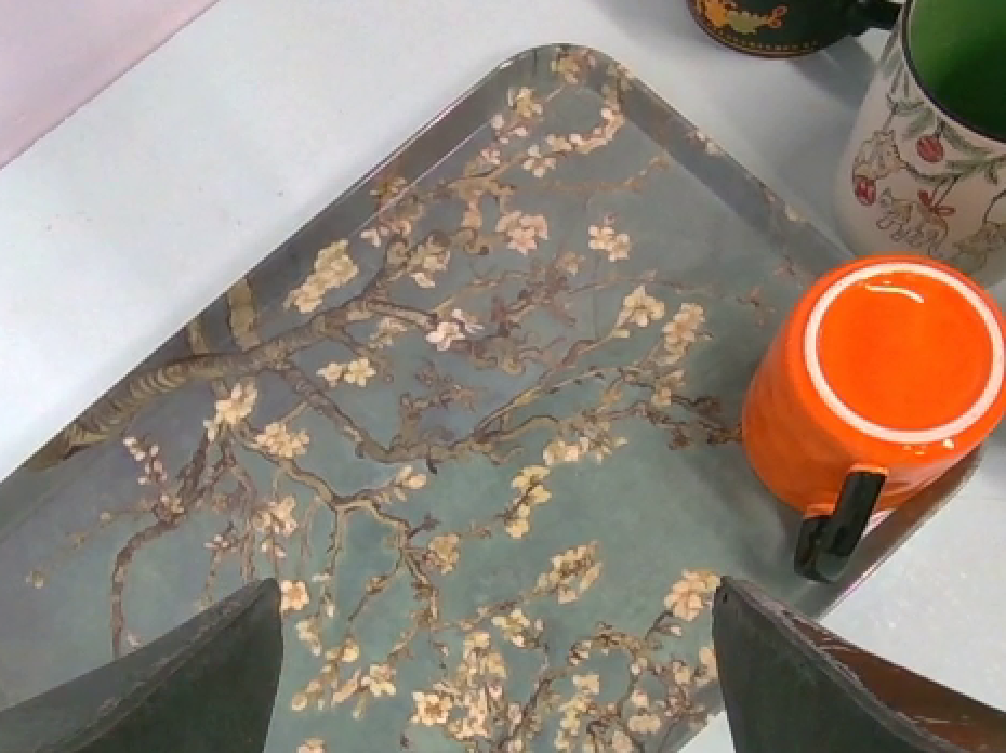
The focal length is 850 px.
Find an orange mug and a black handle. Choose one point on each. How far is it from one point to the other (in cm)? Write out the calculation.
Orange mug: at (881, 384), depth ≈ 30.4 cm
Black handle: at (829, 537), depth ≈ 32.2 cm
Difference across the image ≈ 5.7 cm
Depth difference = 32.2 - 30.4 = 1.8 cm
Distance = √(difference across the image² + depth difference²) = √(5.7² + 1.8²) = 6.0 cm
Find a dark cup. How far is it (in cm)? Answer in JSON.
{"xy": [766, 16], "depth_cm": 41.0}
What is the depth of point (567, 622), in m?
0.378
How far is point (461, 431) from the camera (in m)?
0.405
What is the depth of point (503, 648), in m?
0.379
